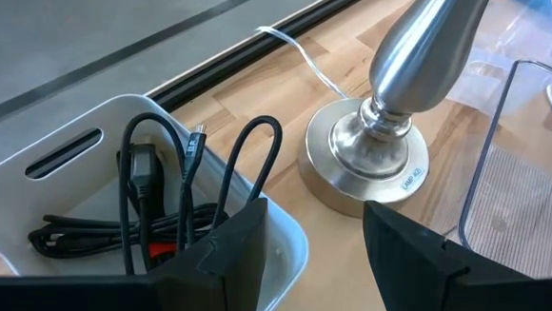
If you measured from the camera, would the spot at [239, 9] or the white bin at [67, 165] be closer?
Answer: It looks like the white bin at [67, 165] is nearer.
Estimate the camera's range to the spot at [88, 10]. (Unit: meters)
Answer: 1.793 meters or so.
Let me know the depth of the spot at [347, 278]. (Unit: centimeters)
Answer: Maybe 26.6 centimeters.
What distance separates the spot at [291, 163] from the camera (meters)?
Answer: 0.323 meters, roughly.
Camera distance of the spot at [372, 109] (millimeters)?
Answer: Roughly 255 millimeters from the viewpoint.
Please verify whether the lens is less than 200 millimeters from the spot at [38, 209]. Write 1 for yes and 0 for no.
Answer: 0
